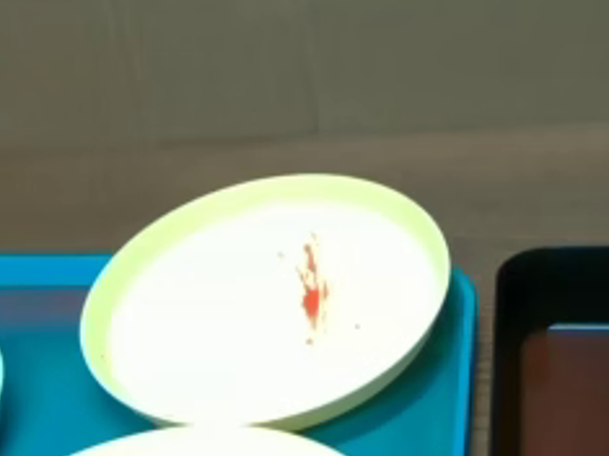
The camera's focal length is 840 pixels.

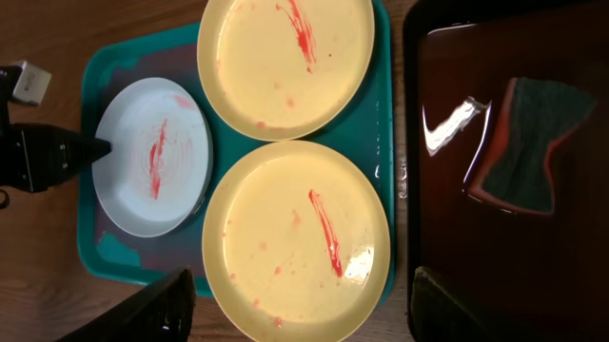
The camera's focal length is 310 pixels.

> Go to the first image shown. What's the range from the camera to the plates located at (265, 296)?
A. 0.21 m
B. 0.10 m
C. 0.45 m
C.
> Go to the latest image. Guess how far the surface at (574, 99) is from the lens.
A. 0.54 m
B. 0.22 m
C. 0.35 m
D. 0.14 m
B.
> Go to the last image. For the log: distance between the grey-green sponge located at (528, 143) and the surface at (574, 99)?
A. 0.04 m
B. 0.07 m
A.
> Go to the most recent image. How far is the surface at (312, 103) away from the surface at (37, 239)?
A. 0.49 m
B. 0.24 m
A.
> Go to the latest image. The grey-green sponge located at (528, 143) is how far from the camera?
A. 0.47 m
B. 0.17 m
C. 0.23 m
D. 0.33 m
C.
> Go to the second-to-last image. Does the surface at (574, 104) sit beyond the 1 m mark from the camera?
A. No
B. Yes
A.
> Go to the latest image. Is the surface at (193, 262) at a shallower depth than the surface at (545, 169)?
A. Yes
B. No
B.
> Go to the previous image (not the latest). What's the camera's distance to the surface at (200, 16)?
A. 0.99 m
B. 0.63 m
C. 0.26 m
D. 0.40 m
B.
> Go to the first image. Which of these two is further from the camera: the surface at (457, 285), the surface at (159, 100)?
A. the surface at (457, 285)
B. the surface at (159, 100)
B.
